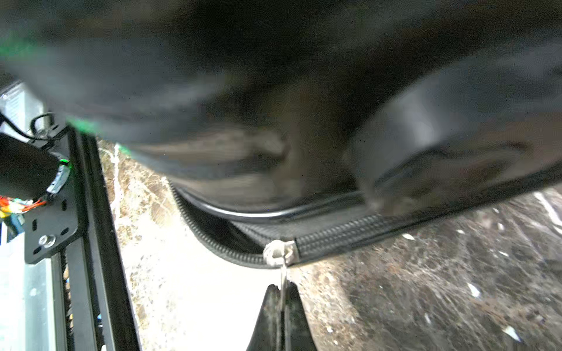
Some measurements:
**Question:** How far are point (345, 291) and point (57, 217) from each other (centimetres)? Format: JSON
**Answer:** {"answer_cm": 32.6}

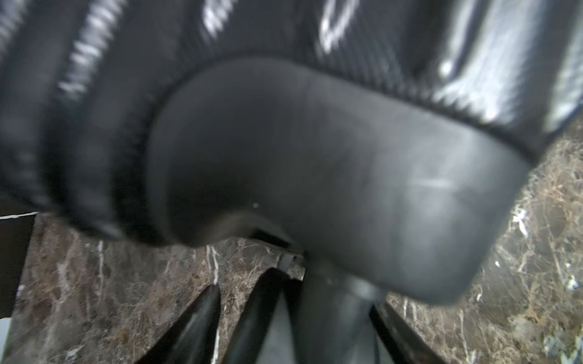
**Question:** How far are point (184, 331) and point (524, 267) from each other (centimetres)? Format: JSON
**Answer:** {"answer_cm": 32.2}

